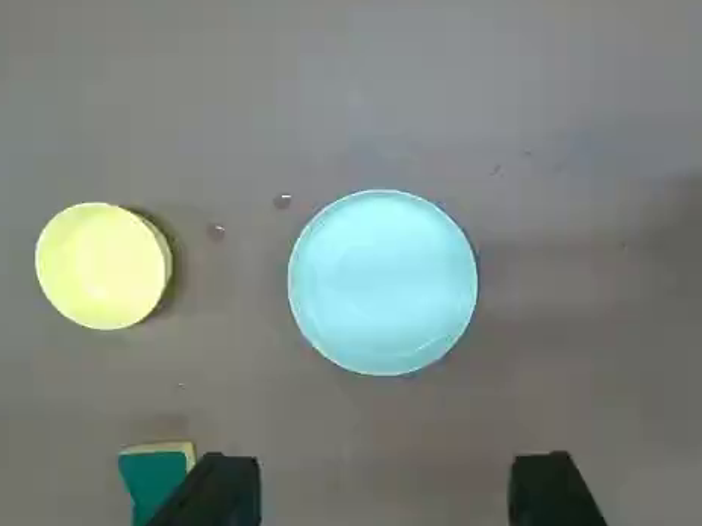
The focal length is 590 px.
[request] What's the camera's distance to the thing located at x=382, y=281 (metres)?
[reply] About 0.584m
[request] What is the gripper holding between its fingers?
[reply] Nothing
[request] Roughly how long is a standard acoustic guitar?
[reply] About one metre
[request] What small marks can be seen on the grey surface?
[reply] Droplet-like spots and dark specks
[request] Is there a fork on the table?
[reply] No, there is no fork in view.
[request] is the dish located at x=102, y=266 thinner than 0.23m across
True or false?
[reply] True
